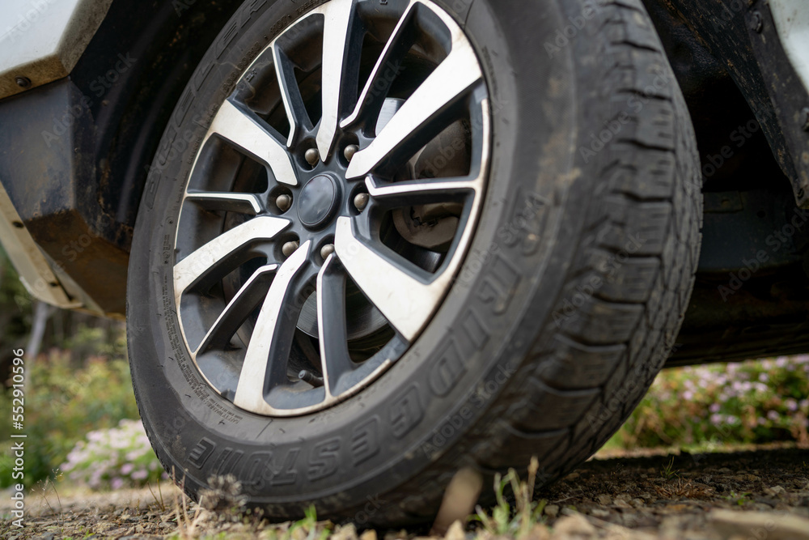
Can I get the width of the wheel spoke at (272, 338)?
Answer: about 47 mm
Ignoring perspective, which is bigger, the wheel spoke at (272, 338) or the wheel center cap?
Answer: the wheel spoke
